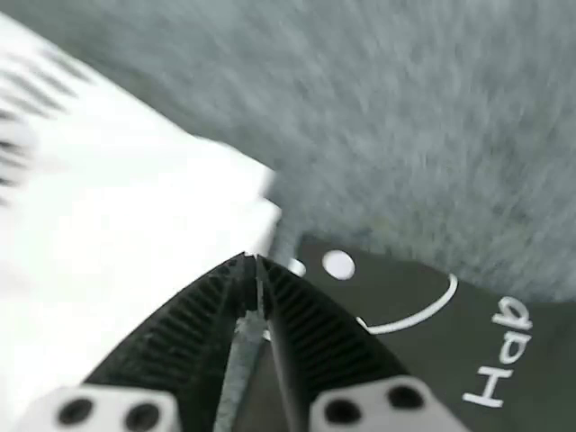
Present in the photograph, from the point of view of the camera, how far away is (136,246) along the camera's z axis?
0.513 feet

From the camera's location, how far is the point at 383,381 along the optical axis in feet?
0.268

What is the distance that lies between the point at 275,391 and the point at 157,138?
4.24 inches

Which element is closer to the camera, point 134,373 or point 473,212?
point 134,373

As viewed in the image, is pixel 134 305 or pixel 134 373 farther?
pixel 134 305

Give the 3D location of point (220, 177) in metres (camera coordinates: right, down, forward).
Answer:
(-0.023, -0.012, 0.155)

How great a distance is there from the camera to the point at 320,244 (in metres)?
0.157

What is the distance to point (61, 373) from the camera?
0.162 metres

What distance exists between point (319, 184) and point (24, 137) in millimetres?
107

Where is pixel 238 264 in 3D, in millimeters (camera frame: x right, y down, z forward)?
(-14, 17, 126)

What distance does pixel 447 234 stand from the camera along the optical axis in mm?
172

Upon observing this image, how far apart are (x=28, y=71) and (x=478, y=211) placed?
17.7cm

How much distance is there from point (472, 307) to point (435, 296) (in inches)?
0.60

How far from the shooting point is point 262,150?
15.4 cm

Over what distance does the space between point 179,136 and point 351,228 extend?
0.248ft

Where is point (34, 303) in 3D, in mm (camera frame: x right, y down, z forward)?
(-95, 36, 156)

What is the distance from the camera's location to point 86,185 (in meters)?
0.150

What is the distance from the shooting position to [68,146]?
146 mm

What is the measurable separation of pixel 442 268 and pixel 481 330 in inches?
1.11

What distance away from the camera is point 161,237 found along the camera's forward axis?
15.7 cm
